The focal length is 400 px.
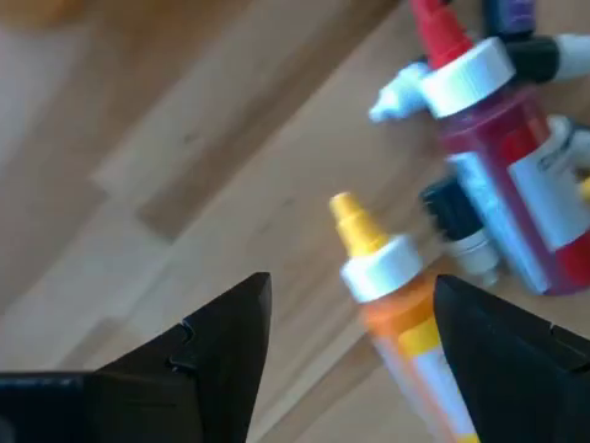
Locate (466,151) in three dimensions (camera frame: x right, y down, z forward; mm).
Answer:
(60, -24, 134)

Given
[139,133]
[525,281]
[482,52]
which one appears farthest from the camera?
[139,133]

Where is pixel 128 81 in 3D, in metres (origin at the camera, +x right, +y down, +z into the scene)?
(-0.069, -0.058, 0.170)

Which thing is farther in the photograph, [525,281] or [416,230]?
[416,230]

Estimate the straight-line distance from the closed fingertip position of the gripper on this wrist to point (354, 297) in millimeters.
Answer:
68

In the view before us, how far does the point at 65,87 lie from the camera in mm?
170

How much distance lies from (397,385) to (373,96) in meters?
0.128

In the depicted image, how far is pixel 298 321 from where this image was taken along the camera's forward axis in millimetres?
175

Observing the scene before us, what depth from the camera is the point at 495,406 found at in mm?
74

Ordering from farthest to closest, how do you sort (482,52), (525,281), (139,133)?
(139,133), (525,281), (482,52)

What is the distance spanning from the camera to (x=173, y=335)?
0.070 metres

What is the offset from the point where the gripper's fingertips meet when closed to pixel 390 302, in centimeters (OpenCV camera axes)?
(1.7, 1.0, 3.5)

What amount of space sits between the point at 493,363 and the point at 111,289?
0.155 meters

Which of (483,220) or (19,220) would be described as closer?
(483,220)

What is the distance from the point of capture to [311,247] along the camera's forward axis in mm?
173

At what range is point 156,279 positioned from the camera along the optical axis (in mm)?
175

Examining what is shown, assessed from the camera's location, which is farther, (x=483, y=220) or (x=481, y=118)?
(x=483, y=220)

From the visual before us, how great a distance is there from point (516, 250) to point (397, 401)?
8.7cm

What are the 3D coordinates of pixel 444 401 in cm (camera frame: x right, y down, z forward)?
(5.5, 6.7, 14.2)

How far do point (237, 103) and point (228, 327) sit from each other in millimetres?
119

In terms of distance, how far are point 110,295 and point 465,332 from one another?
148mm

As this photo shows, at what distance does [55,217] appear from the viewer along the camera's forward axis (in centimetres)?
17.4

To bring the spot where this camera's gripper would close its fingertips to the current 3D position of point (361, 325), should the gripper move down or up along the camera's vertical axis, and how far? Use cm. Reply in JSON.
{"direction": "down", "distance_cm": 2.6}

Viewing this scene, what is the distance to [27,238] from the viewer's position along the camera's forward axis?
17.5 centimetres

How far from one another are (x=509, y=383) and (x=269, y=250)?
117 mm

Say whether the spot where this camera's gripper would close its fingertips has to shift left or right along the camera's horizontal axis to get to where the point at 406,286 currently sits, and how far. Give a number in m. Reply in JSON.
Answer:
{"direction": "right", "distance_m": 0.023}

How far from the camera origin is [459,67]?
0.127 m
